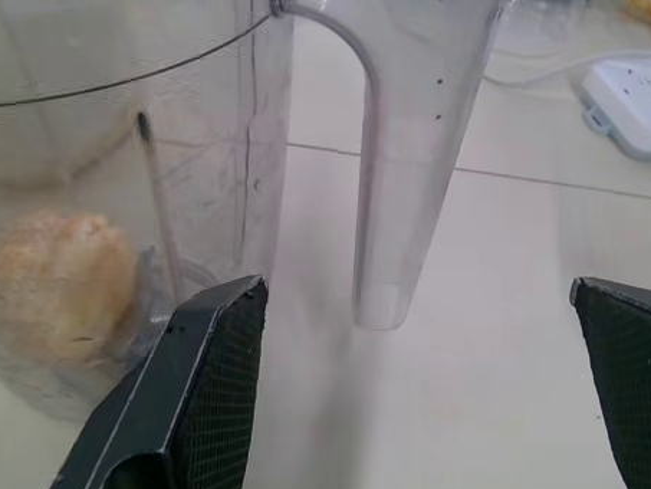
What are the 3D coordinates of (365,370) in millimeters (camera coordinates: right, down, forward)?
(17, 52, 237)

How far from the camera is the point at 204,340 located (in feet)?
0.228

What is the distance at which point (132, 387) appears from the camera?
6.4 cm

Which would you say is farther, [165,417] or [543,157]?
[543,157]

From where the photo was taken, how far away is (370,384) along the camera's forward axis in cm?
23.2

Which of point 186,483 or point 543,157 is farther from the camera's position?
point 543,157

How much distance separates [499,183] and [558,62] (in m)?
0.177

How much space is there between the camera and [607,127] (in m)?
0.383

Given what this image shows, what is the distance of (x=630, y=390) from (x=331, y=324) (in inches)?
6.92

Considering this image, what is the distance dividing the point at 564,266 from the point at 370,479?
0.519ft

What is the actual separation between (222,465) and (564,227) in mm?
289

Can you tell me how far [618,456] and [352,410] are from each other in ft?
0.487

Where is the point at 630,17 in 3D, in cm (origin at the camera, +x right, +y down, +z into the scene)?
(27.9, -20.7, 52.2)

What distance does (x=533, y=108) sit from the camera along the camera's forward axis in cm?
40.1

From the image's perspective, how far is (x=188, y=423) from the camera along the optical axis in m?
0.061

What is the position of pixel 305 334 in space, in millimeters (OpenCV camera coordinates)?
(-8, 39, 245)

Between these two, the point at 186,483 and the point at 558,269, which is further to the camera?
the point at 558,269

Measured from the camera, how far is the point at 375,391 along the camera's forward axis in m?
0.230

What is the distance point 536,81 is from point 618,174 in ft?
0.351

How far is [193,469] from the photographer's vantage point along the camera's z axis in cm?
6.1

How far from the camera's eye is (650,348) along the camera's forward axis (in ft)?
0.243
